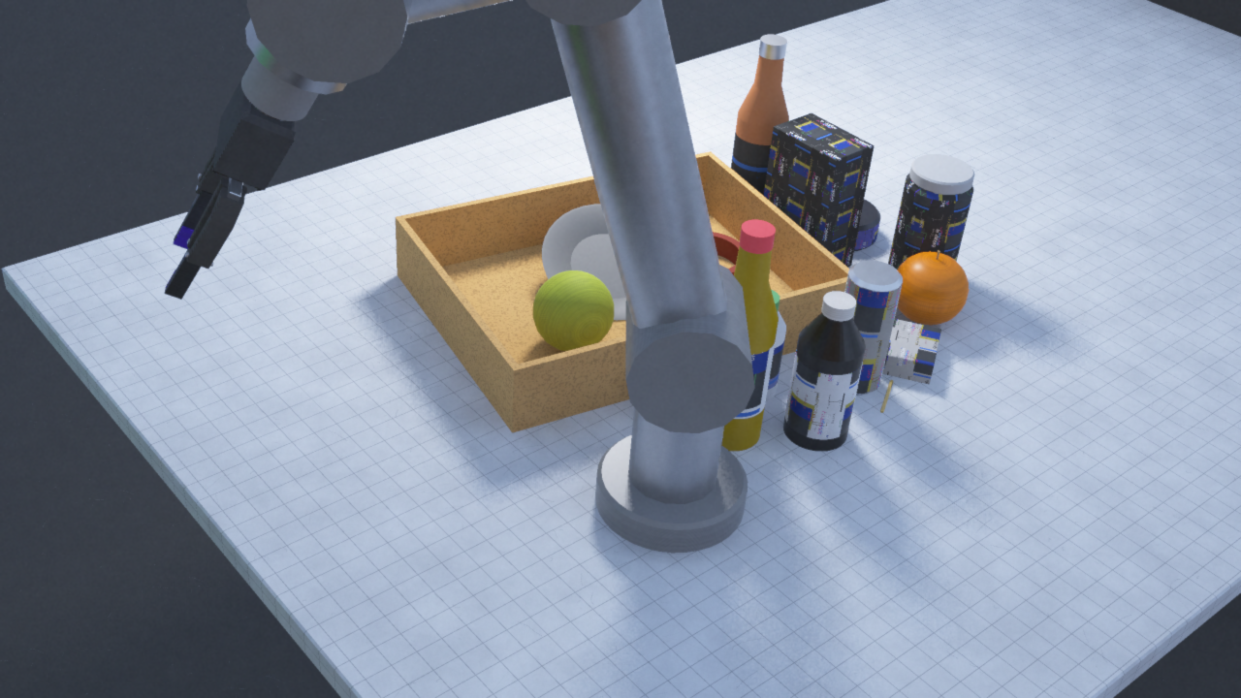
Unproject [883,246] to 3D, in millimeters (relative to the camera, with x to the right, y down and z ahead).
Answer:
(313, -122, 1669)

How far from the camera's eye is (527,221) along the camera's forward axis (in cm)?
158.9

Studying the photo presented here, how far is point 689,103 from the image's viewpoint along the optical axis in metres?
1.947

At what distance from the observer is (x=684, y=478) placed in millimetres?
1208

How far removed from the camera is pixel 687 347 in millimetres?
1105

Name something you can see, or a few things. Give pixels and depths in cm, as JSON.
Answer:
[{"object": "box", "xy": [911, 351], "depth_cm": 145.4}, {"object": "jar", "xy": [933, 207], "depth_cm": 152.1}]

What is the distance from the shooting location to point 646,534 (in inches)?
47.77

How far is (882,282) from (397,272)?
1.763 ft

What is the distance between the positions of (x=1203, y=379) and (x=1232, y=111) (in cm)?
72.0

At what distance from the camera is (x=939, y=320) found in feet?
4.960

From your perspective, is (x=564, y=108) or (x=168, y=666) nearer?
(x=564, y=108)

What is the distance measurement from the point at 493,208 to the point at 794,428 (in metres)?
0.438

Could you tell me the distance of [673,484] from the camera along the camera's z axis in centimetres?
121.2

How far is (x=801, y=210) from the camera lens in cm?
157.1

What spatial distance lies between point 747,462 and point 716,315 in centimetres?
25.2

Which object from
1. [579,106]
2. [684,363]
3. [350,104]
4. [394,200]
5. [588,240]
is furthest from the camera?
[350,104]

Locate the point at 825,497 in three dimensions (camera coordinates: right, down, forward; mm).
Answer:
(190, 138, 1298)

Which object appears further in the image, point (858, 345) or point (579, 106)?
point (858, 345)
